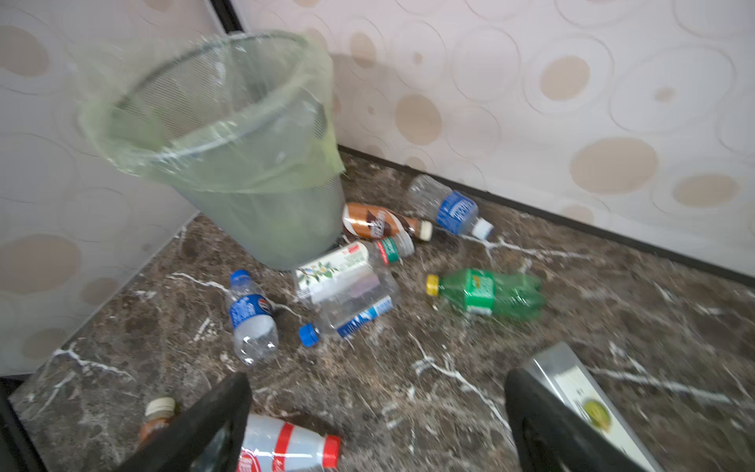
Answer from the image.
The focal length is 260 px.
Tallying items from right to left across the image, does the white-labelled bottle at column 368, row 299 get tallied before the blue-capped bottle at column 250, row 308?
yes
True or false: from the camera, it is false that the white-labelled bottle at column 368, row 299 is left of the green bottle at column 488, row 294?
false
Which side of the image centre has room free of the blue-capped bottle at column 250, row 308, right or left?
right
